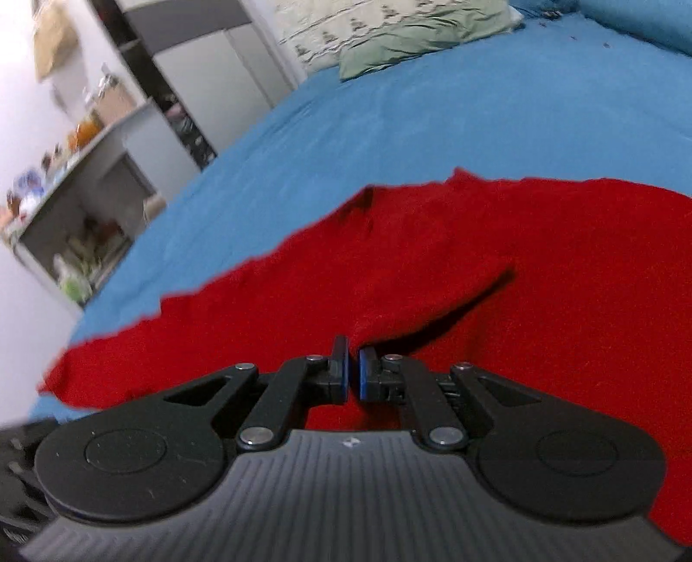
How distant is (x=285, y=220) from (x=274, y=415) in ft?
1.05

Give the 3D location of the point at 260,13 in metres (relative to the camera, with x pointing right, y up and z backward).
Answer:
(-0.463, 1.361, -1.210)

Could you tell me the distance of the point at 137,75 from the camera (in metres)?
0.72

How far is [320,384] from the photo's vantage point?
0.09m

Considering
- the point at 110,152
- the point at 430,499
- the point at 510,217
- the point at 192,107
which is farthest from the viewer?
the point at 192,107

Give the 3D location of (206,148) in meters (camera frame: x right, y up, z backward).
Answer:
(-0.515, 0.453, -1.006)

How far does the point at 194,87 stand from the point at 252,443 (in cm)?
127.6

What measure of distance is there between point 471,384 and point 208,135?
3.989 ft

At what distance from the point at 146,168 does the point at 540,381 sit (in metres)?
0.94

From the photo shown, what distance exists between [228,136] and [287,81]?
0.60 meters

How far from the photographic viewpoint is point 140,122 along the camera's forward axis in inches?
26.90

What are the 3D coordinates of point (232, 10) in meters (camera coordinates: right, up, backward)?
(-0.591, 1.342, -1.127)

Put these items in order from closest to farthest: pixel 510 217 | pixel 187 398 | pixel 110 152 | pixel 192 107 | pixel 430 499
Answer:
1. pixel 430 499
2. pixel 187 398
3. pixel 510 217
4. pixel 110 152
5. pixel 192 107

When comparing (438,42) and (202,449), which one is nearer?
(202,449)

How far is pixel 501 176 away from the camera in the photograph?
25.8 centimetres

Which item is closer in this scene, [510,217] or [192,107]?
[510,217]

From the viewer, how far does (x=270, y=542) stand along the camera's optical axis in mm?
32

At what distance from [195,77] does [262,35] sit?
0.64m

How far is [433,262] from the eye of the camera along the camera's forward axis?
0.19 meters

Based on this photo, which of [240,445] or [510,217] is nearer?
[240,445]

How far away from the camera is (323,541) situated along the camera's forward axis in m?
0.03

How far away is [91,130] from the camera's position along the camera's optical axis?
623mm

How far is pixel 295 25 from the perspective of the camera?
45.06 inches
